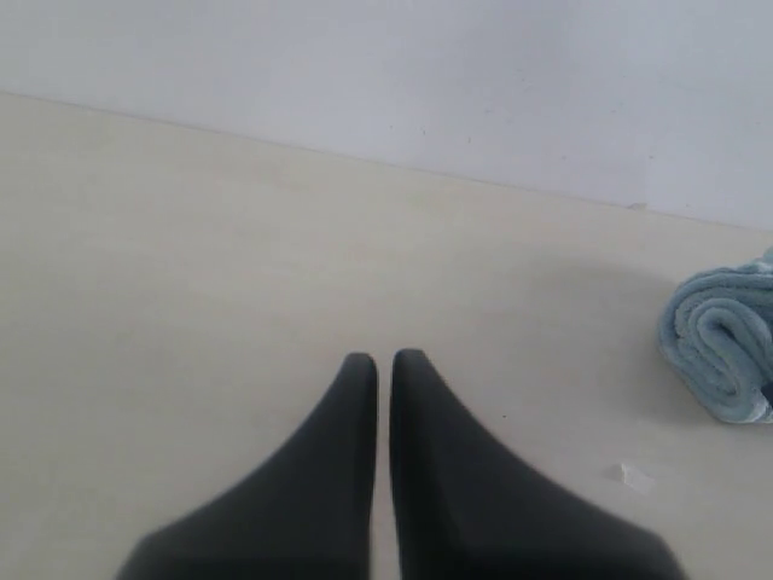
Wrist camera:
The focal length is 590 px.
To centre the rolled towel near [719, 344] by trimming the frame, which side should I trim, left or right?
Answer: left
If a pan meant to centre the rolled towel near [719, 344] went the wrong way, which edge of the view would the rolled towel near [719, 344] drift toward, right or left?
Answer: right
